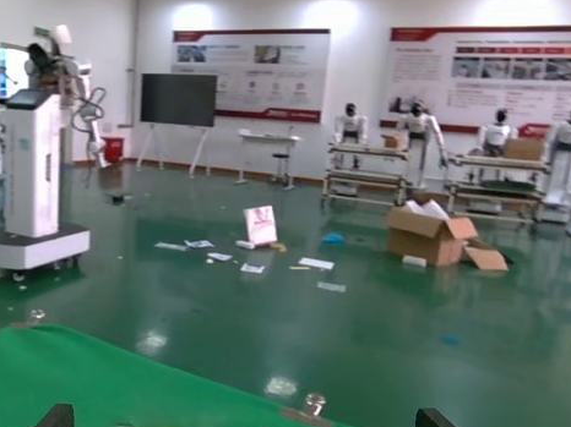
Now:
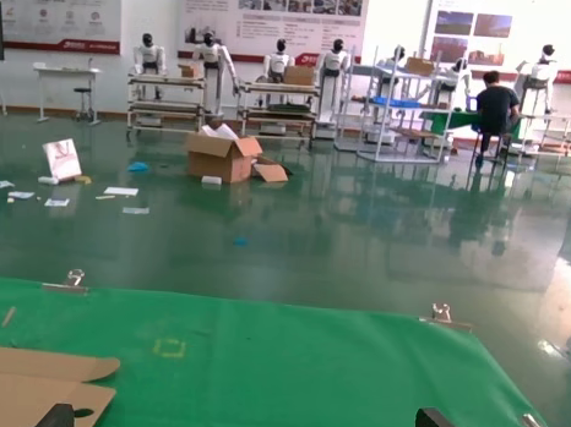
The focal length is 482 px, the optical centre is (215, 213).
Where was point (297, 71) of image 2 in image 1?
[521, 144]
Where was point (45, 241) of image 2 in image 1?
[238, 307]
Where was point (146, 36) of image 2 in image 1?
[349, 105]
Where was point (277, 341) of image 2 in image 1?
out of view
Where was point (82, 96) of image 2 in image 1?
[280, 161]
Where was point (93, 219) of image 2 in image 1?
[285, 290]
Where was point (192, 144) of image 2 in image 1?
[395, 221]
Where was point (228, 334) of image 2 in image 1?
out of view
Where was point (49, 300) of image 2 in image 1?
out of view
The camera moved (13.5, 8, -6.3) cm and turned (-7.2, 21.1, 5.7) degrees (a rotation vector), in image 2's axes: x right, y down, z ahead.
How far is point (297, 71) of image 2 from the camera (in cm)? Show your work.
In image 1: (521, 144)
Lens distortion: small
Corrected for the turn = (521, 144) rotated by (7.2, -21.1, -5.7) degrees = (306, 76)
Disparity in x = 306 - 297 = 9 px, too small to triangulate
Depth ≈ 644.8 cm
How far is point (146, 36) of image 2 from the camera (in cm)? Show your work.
In image 1: (349, 105)
Lens distortion: small
Corrected for the turn = (349, 105) rotated by (7.2, -21.1, -5.7) degrees = (155, 39)
Disparity in x = 155 - 146 = 9 px, too small to triangulate
Depth ≈ 666.8 cm
